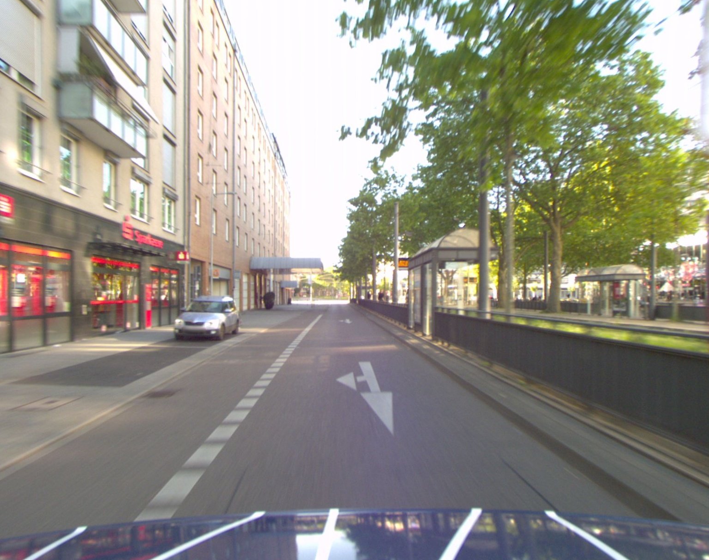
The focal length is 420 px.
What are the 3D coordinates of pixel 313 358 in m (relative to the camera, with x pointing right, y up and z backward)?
(-1.11, -2.11, -11.07)

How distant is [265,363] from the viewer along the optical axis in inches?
413

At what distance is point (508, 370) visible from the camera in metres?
6.61

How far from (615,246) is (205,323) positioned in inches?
2012

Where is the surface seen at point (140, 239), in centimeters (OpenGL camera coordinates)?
(-819, 152, -1577)

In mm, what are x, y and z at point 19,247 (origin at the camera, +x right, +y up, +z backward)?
(-9011, 858, -10900)

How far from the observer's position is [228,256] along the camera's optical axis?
33150 millimetres

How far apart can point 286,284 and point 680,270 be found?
55.8 m

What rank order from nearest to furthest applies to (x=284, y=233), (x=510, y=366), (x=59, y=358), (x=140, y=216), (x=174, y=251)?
(x=510, y=366) < (x=59, y=358) < (x=140, y=216) < (x=174, y=251) < (x=284, y=233)

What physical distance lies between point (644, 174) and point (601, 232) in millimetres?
27041

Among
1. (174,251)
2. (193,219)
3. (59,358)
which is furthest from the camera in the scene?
(193,219)

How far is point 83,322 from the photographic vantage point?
531 inches

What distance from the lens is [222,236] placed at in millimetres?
31582

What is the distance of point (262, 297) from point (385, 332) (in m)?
32.1

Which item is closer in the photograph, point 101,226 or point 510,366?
point 510,366

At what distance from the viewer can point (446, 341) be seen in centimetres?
1044

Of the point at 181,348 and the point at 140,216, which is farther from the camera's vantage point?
the point at 140,216

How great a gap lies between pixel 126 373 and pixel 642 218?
85.7ft

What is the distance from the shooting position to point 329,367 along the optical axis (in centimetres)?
966

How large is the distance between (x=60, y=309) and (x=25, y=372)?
510cm

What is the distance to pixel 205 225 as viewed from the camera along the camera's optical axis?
2711 centimetres

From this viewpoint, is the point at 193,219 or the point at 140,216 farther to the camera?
the point at 193,219

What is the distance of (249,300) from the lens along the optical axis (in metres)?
42.7
